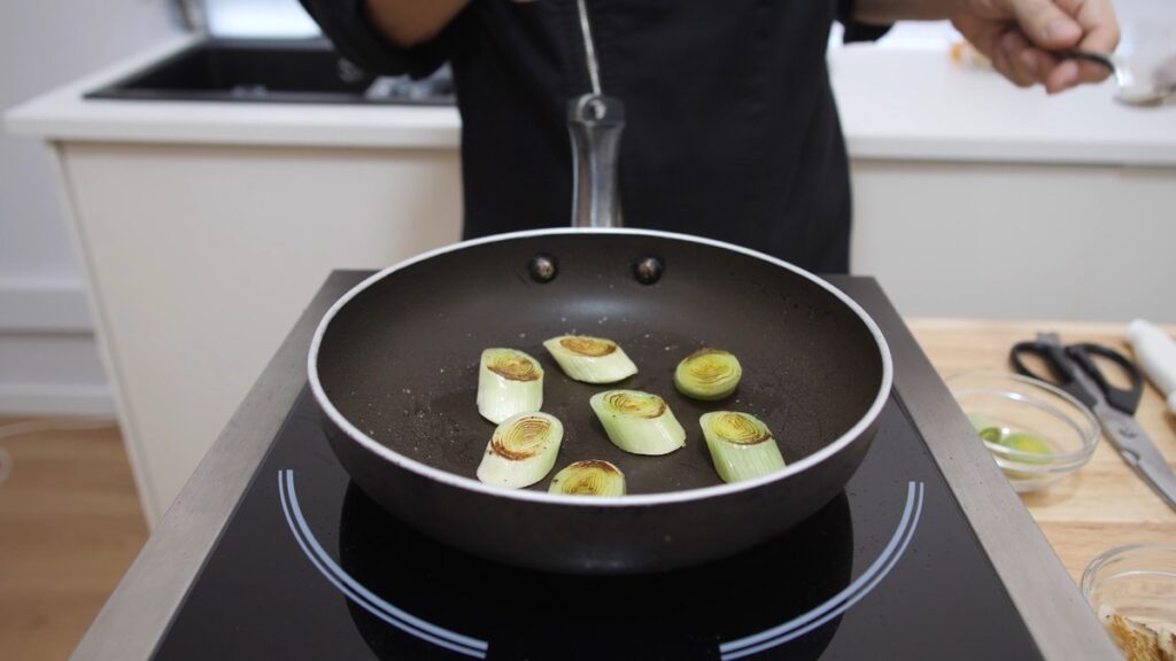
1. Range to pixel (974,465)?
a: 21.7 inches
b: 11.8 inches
a
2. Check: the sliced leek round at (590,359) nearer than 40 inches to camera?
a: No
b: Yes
b
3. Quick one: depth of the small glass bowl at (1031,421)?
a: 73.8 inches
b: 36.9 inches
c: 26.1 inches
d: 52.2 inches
c
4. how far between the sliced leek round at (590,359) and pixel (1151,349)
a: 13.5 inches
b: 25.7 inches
a
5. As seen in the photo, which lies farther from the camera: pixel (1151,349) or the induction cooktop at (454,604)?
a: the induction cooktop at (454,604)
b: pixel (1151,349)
b
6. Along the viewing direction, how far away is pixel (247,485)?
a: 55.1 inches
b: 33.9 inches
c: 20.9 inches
c
